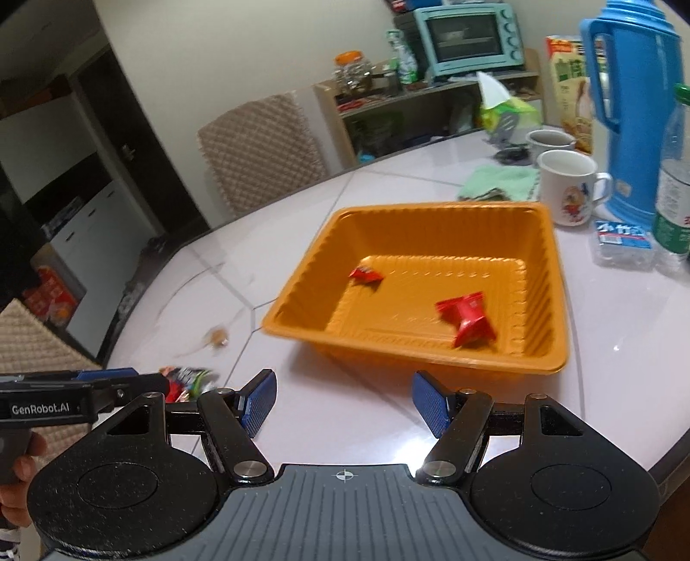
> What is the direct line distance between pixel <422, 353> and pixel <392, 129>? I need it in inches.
approx. 55.0 in
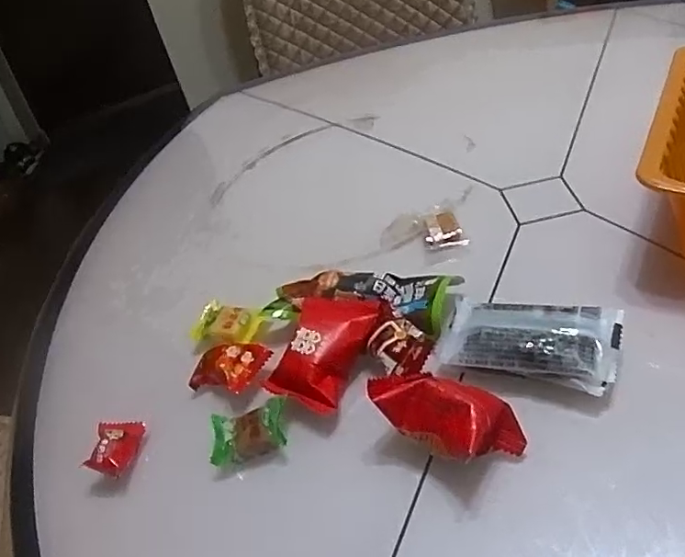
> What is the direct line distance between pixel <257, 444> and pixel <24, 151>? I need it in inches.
approx. 119.3 in
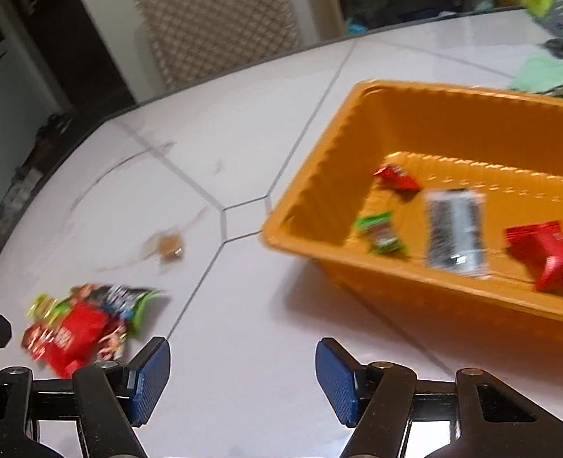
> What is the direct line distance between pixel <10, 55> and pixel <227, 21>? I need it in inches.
approx. 89.1 in
